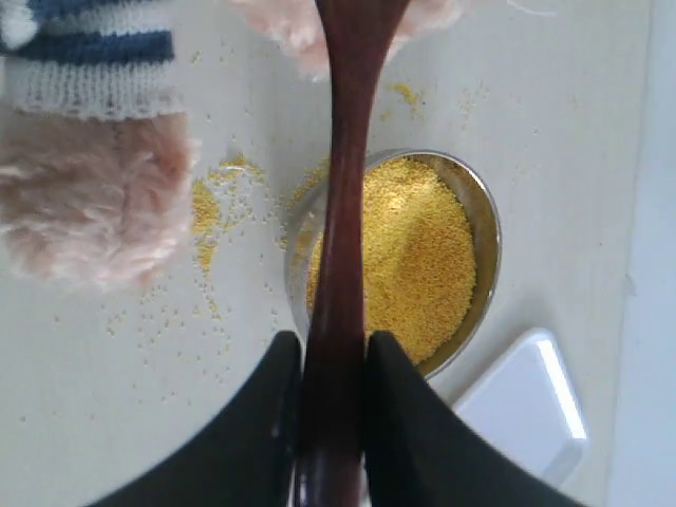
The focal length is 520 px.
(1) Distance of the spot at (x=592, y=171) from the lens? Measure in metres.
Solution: 0.473 m
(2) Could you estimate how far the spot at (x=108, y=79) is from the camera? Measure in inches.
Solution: 5.1 in
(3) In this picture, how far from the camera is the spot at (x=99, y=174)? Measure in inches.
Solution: 4.9 in
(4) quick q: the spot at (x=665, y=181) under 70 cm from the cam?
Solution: yep
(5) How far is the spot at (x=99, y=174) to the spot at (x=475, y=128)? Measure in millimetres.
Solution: 314 mm
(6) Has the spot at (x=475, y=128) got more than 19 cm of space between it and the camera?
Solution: yep
